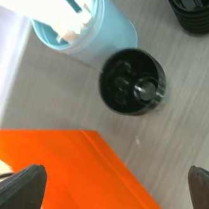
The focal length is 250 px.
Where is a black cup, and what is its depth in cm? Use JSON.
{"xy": [132, 81], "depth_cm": 40.1}
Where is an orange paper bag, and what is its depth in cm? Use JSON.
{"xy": [78, 188], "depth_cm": 28.8}
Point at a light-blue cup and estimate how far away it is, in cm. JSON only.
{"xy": [86, 30], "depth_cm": 31.8}
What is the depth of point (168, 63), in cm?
43.2
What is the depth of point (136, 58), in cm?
34.3
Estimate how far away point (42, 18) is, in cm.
34.5
